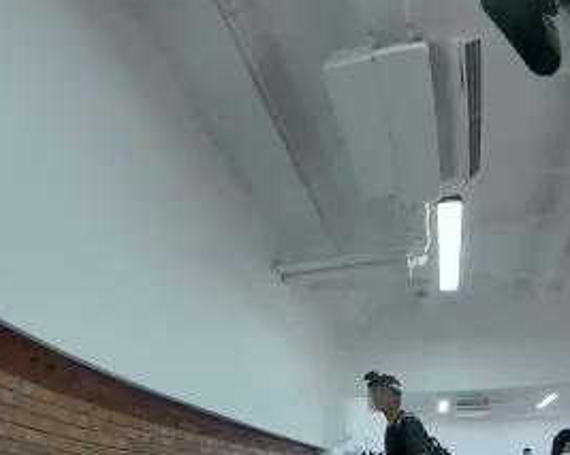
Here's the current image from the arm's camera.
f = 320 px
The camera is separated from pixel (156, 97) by 2.00 metres.
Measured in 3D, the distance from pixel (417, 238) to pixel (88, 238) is 2.28 metres.
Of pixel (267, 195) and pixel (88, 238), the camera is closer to pixel (88, 238).
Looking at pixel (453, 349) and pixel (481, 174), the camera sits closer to pixel (481, 174).
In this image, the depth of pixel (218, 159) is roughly 2.51 metres.
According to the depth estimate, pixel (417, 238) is 2.59 metres from the camera.
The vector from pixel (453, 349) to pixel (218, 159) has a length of 3.38 metres.
